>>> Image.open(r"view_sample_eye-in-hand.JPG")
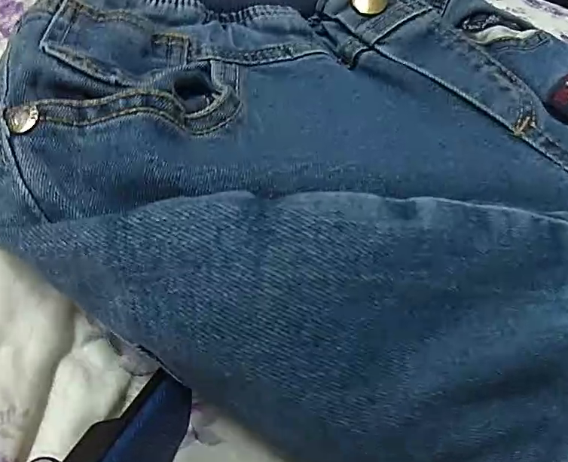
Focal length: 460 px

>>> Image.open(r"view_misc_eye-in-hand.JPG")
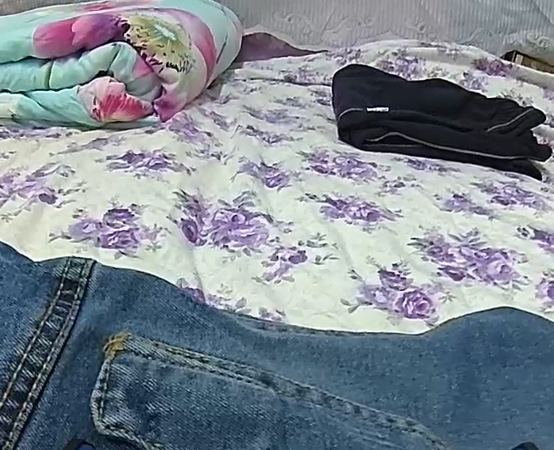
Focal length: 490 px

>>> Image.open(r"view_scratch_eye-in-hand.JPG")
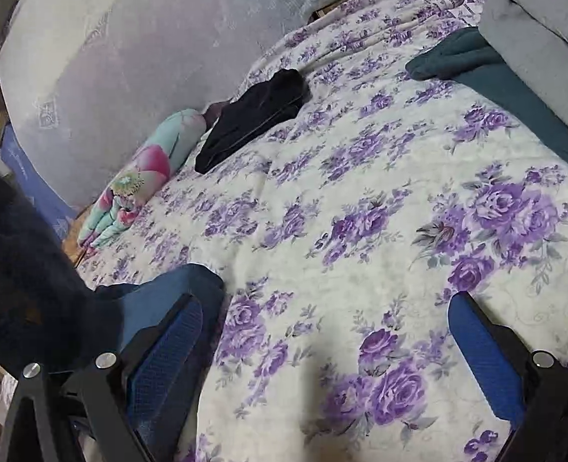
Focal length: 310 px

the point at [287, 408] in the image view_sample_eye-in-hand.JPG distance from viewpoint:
0.084m
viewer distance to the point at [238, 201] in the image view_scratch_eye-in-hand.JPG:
0.345m
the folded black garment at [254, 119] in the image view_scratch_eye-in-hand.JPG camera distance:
0.540m
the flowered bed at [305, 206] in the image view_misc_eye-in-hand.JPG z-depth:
0.326m
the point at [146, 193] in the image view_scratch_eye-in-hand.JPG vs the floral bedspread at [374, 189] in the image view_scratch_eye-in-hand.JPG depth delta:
0.490m
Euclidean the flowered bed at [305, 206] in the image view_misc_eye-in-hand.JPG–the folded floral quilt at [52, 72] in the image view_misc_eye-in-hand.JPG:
0.301m
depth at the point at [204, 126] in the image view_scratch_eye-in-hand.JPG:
0.932m
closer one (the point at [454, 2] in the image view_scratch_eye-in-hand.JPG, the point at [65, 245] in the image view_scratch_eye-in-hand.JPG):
the point at [454, 2] in the image view_scratch_eye-in-hand.JPG
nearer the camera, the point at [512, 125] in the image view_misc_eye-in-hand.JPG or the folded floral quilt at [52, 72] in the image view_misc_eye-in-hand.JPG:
the folded floral quilt at [52, 72] in the image view_misc_eye-in-hand.JPG
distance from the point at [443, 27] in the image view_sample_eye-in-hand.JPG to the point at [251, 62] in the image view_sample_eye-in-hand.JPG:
0.088m
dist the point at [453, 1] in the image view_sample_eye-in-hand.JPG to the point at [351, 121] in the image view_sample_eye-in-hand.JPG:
0.120m
